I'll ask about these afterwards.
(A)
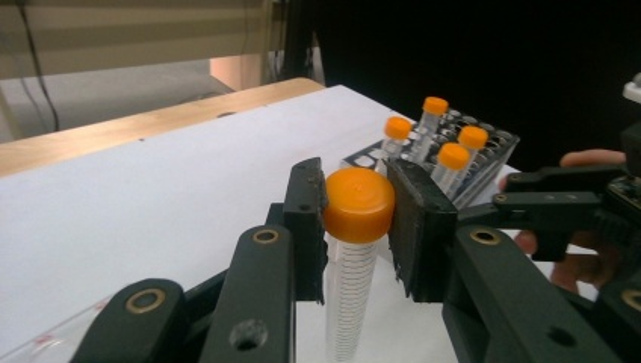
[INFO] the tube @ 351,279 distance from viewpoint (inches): 4.0
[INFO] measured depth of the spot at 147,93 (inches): 76.8
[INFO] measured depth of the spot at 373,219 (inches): 3.4
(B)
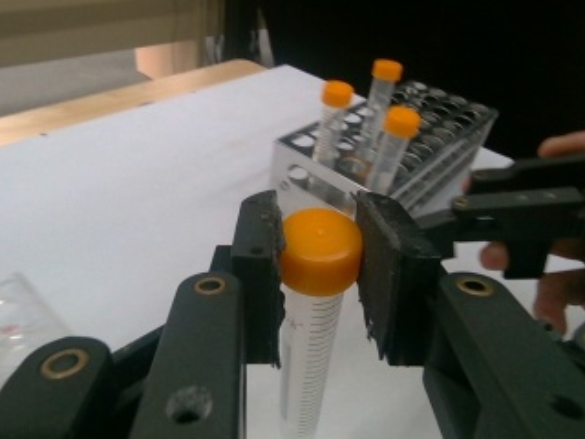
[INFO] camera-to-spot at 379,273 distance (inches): 3.4
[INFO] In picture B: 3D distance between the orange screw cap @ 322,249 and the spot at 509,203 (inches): 4.3
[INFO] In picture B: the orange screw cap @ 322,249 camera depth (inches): 3.9
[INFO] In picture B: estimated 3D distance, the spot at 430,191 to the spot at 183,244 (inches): 8.7
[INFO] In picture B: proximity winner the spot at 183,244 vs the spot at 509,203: spot at 509,203
